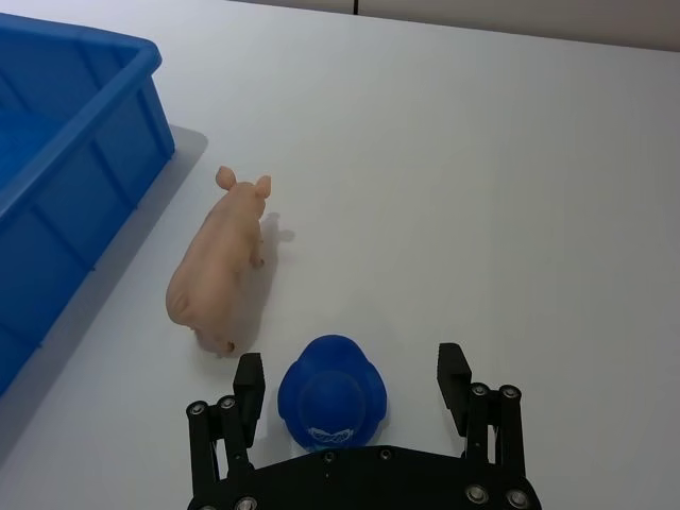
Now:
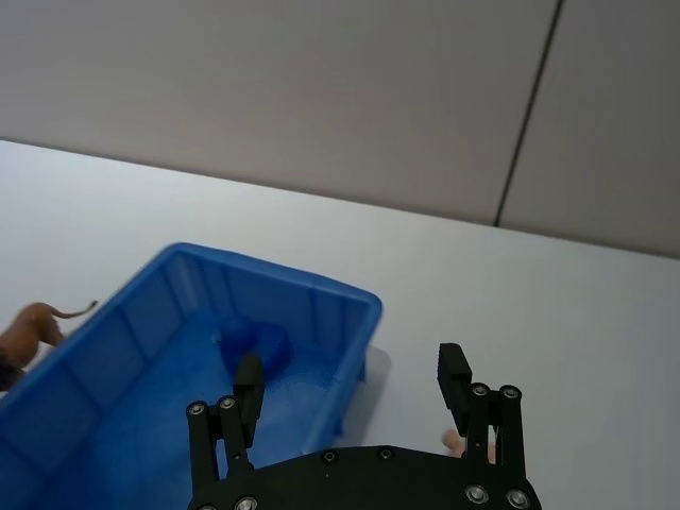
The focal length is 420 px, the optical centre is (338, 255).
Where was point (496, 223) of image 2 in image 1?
[354, 10]
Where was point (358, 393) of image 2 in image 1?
[164, 172]
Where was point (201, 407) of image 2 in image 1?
on the gripper
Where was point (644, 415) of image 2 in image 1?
[461, 168]
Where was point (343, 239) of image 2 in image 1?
[173, 33]
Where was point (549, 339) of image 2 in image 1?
[383, 111]
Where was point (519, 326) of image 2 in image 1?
[353, 102]
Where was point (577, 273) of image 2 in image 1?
[427, 51]
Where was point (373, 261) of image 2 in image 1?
[204, 53]
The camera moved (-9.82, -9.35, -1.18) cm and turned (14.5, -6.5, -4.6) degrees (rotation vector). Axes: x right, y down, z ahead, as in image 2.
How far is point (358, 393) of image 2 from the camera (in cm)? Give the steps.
Match in image 1: (164, 172)
Lens distortion: small
With the camera's turn undone = (164, 172) rotated by (-14.5, 6.5, 4.6) degrees = (223, 269)
Parallax in x = 223 - 358 = -135 px
Pixels from centre = 223 - 338 = -115 px
Depth = (focal length * move right - pixels from centre * move ahead) / parallax = (420 * (-9.82) - (-115) * (-1.18)) / (-135) = (-4124.4 - 135.7) / (-135) = -4260.1 / (-135) = 31.6 cm
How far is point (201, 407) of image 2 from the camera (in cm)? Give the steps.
Match in image 1: it moves with the camera, so can't triangulate
Depth by eye ≈ 14.6 cm
